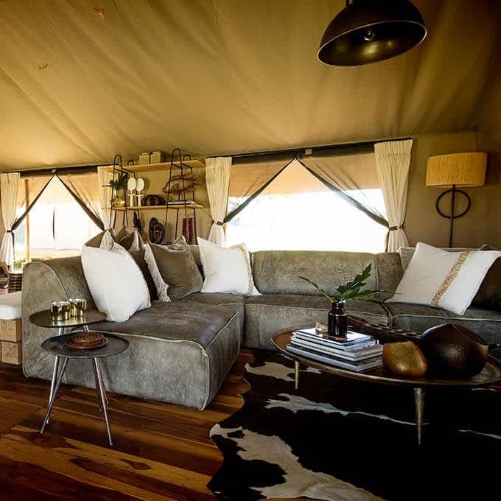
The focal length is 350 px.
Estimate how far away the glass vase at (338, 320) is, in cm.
183.0
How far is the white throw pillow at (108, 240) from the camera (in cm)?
260.5
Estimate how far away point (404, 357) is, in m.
1.501
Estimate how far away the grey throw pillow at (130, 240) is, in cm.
290.4
